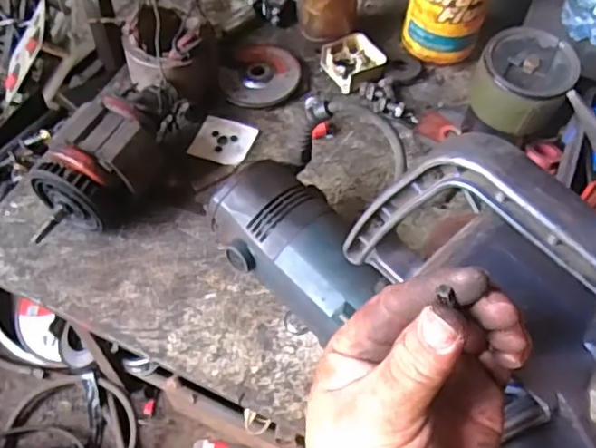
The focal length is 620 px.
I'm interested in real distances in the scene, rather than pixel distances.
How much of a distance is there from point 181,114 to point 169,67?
0.195 ft

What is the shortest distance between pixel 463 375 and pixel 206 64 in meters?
0.47

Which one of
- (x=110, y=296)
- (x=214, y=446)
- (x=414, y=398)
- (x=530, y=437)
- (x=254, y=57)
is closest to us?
(x=414, y=398)

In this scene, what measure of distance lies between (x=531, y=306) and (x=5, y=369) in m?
0.69

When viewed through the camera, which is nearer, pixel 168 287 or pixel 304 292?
pixel 304 292

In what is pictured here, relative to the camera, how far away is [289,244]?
1.555 ft

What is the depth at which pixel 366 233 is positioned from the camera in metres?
0.42

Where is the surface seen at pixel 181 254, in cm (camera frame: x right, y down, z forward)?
(-10.8, 2.8, 57.1)

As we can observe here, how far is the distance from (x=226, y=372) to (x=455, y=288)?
0.33 metres

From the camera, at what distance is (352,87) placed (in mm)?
673

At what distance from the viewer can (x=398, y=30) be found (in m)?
0.73

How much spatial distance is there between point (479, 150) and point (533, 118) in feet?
0.89

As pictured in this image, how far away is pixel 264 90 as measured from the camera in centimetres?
67.1

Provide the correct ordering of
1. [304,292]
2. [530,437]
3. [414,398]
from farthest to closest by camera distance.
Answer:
[304,292] > [530,437] > [414,398]

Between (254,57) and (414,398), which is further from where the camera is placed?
(254,57)

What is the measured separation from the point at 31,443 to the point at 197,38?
0.53 meters

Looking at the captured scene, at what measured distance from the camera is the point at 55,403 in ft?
2.56

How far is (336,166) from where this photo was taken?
0.63 meters

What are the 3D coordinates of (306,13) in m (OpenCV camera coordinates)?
(0.009, -0.229, 0.670)

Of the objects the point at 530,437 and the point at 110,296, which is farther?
the point at 110,296

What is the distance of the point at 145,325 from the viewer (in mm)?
531

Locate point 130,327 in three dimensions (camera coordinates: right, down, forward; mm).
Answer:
(-143, 89, 530)

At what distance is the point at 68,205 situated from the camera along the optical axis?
53.8 cm
